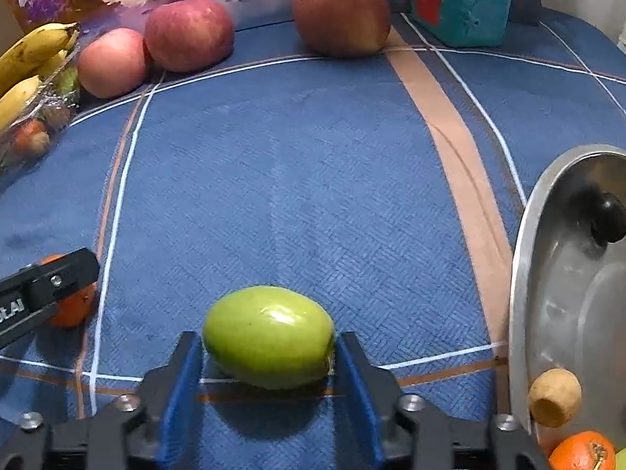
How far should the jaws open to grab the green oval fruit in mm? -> 48 mm
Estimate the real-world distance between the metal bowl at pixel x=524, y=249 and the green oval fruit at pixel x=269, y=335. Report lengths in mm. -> 103 mm
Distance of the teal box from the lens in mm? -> 170 mm
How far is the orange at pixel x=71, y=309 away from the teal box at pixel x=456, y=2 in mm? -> 337 mm
